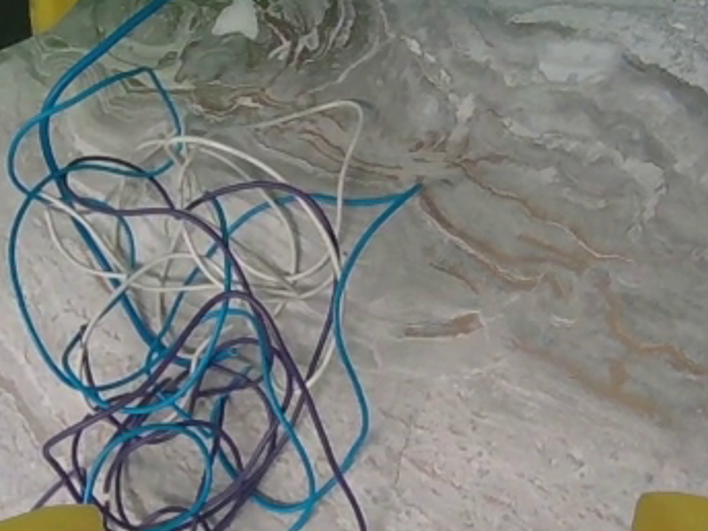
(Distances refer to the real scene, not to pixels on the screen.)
Euclidean pixel [178, 171]–pixel [507, 186]:
5 in
deeper object, pixel [408, 93] vs pixel [66, 38]:
Pixel [66, 38]
range delta pixel [532, 114] minus pixel [60, 9]:
4 in
depth of pixel [178, 171]:
12 in
depth reading for pixel [258, 445]:
10 in
pixel [507, 186] range from camera:
10 in
pixel [532, 114] / pixel [258, 445] distance:
5 in
